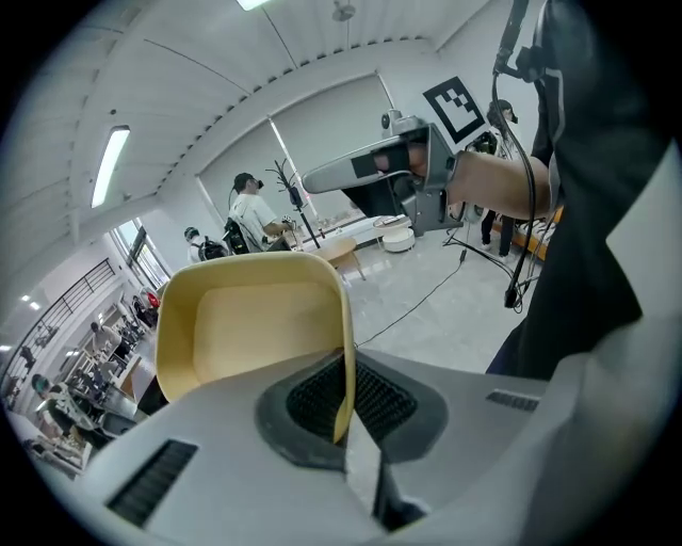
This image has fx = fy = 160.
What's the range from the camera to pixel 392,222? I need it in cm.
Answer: about 196.5 cm
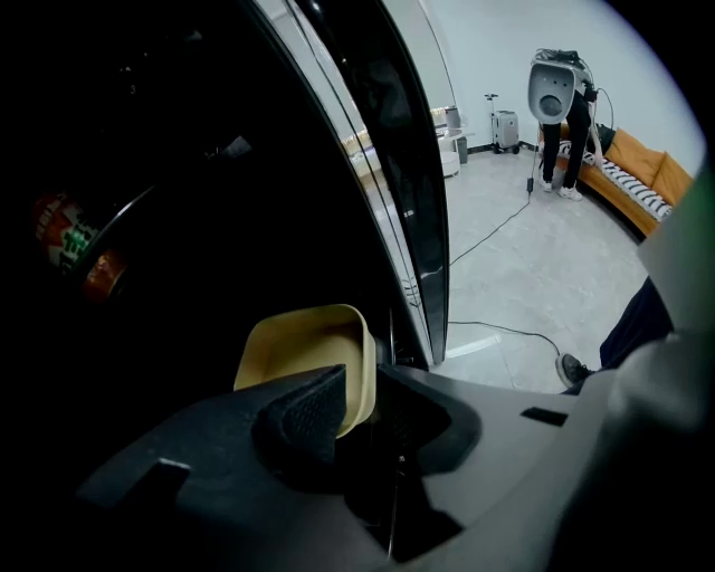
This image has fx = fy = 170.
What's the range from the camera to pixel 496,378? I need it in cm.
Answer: about 54.0 cm
